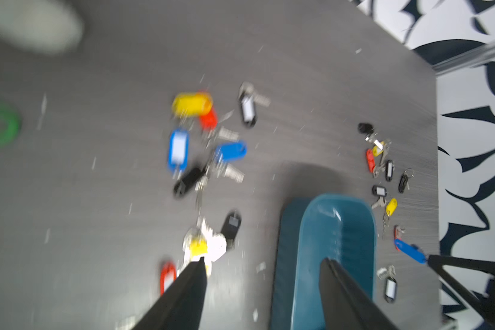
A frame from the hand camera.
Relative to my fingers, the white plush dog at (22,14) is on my left.
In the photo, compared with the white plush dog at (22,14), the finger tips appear lower.
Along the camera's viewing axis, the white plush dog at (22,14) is 6.6 inches out.
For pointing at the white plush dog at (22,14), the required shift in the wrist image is up.
